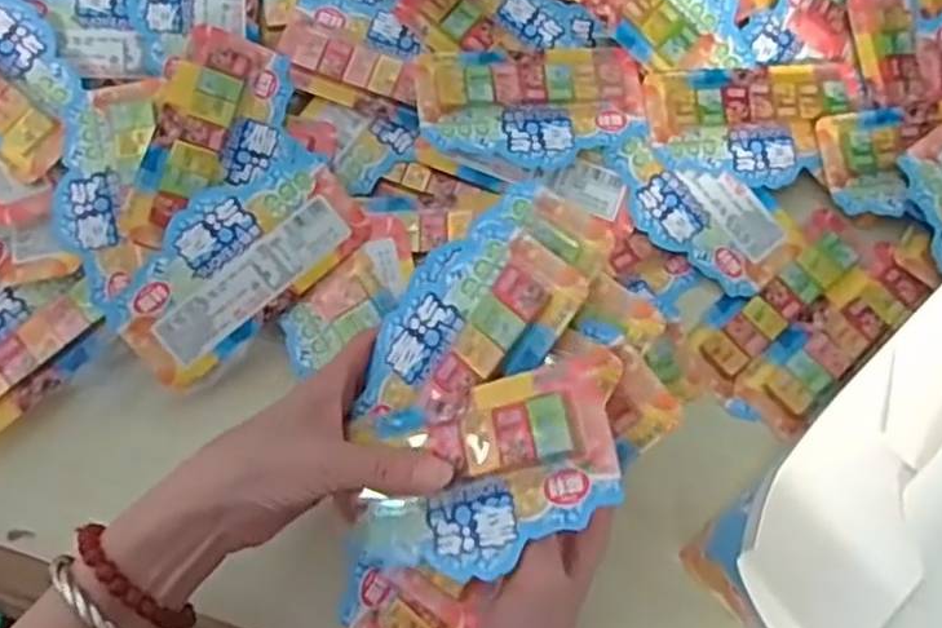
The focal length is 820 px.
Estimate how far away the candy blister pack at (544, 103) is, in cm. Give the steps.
Opposite edges: (419, 116), (644, 106)
Actual size: about 14.0 cm
Size in pixels = sqrt((644 - 419)^2 + (116 - 106)^2) = 225 px
Depth = focal length * actual size / size in pixels = 820 * 14.0 / 225 = 51.0 cm
